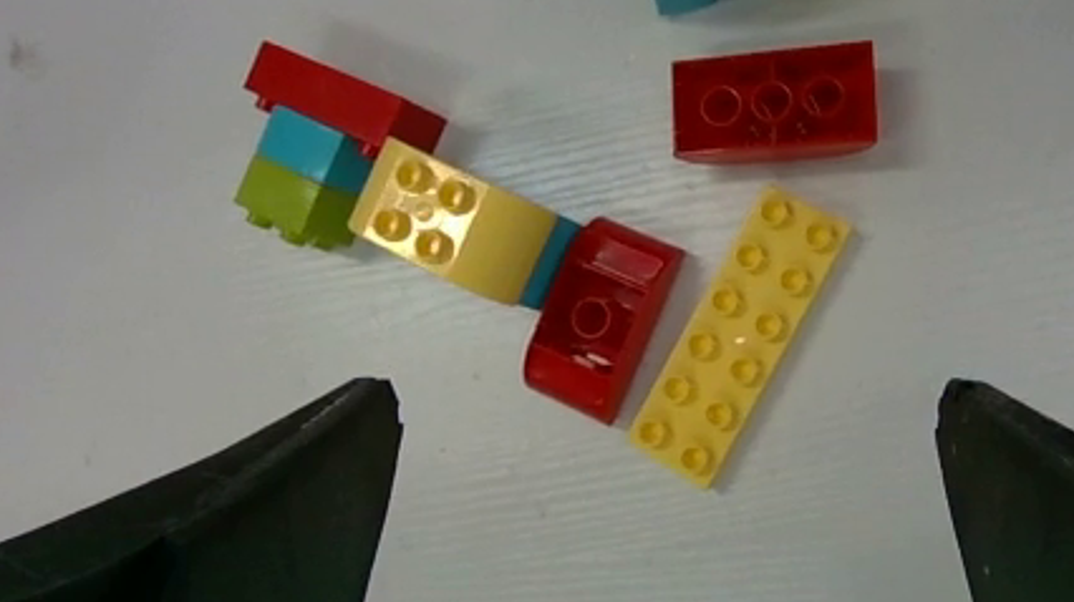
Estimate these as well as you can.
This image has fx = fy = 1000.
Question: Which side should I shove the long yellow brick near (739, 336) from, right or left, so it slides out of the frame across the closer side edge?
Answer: left

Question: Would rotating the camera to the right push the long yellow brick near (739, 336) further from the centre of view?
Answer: no

